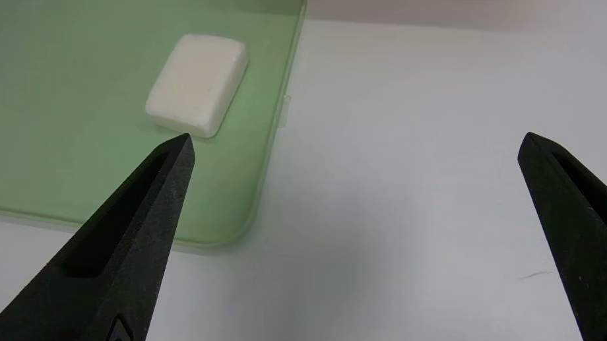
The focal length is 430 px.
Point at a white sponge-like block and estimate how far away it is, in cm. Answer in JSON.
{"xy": [196, 86], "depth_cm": 34.2}
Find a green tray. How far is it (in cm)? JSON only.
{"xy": [26, 132], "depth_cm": 37.6}
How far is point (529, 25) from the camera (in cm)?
37.0
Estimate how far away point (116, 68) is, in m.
0.394
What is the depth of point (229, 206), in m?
0.328
